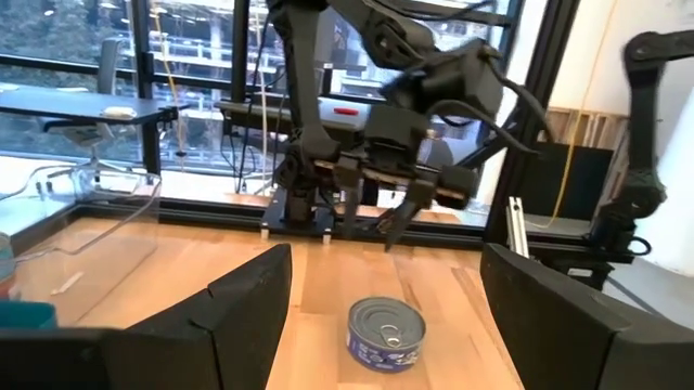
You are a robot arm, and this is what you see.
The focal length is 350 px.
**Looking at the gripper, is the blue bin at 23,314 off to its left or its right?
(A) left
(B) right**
A

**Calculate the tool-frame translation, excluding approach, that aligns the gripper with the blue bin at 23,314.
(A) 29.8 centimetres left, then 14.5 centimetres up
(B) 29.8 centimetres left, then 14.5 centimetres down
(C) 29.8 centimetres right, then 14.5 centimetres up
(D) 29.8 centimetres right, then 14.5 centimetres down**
B

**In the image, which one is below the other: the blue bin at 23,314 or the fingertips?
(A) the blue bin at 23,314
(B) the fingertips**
A

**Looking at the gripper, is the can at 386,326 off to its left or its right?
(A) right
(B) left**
A

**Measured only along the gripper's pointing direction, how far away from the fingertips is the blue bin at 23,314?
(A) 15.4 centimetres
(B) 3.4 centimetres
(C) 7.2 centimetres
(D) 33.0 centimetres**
A

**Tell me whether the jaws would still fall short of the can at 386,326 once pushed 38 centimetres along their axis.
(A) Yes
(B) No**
B

